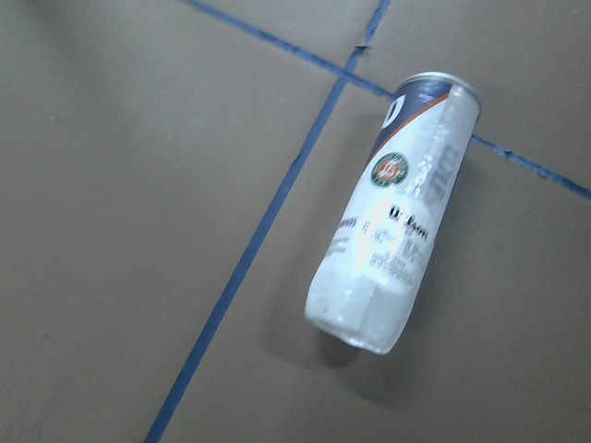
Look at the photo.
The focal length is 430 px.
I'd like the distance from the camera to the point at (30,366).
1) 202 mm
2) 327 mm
2
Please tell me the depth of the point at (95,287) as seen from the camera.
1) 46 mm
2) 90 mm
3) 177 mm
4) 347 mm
4
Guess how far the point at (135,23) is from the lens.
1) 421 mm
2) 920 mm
1
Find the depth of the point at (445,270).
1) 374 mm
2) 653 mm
1
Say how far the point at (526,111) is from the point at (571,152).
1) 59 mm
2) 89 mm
1
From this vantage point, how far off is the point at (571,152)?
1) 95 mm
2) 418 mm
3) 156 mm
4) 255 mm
2
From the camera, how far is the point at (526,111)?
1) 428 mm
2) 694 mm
1
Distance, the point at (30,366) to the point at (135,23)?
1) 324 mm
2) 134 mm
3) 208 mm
1
